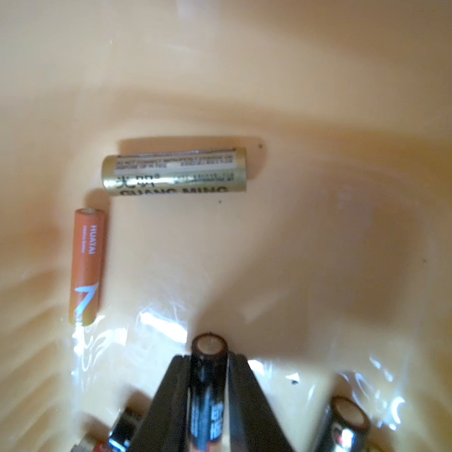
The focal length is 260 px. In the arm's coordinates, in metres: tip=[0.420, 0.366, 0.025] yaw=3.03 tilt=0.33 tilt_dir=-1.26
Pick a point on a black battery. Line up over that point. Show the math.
Black battery: at (207, 375)
Spot straight below the gripper: (205, 369)
Offset right in the image: about 0.002 m
Offset up in the image: about 0.005 m (measured parallel to the ground, though from here the point appears below the landing spot)
Image right, in the arm's axes = (cos(yaw), sin(yaw)) = (cos(3.03), sin(3.03)) = (-0.994, 0.111)
Image up, in the arm's axes = (-sin(yaw), cos(yaw)) = (-0.111, -0.994)
Move = offset right * image right + offset up * image up = 0.002 * (-0.994, 0.111) + 0.005 * (-0.111, -0.994) = (-0.003, -0.005) m
Goal = tip + move = (0.420, 0.366) + (-0.003, -0.005) = (0.417, 0.361) m
Distance to move = sqrt((-0.003)^2 + (-0.005)^2) = 0.006 m
Lined up before the move (within 0.02 m)? 0.006 < 0.02, so yes
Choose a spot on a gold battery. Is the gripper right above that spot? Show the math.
Gold battery: at (174, 174)
Spot straight below the gripper: (205, 369)
Offset right in the image: about -0.009 m
Offset up in the image: about 0.065 m
Image right, in the arm's axes = (cos(yaw), sin(yaw)) = (cos(3.03), sin(3.03)) = (-0.994, 0.111)
Image up, in the arm's axes = (-sin(yaw), cos(yaw)) = (-0.111, -0.994)
Move = offset right * image right + offset up * image up = -0.009 * (-0.994, 0.111) + 0.065 * (-0.111, -0.994) = (0.002, -0.066) m
Goal = tip + move = (0.420, 0.366) + (0.002, -0.066) = (0.422, 0.300) m
Distance to move = sqrt(0.002^2 + (-0.066)^2) = 0.066 m
Lined up (within 0.02 m)? 0.066 >= 0.02, so no
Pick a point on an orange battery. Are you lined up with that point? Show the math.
Orange battery: at (87, 266)
Spot straight below the gripper: (205, 369)
Offset right in the image: about -0.045 m
Offset up in the image: about 0.034 m
Image right, in the arm's axes = (cos(yaw), sin(yaw)) = (cos(3.03), sin(3.03)) = (-0.994, 0.111)
Image up, in the arm's axes = (-sin(yaw), cos(yaw)) = (-0.111, -0.994)
Move = offset right * image right + offset up * image up = -0.045 * (-0.994, 0.111) + 0.034 * (-0.111, -0.994) = (0.041, -0.039) m
Goal = tip + move = (0.420, 0.366) + (0.041, -0.039) = (0.461, 0.327) m
Distance to move = sqrt(0.041^2 + (-0.039)^2) = 0.057 m
Lined up (within 0.02 m)? 0.057 >= 0.02, so no
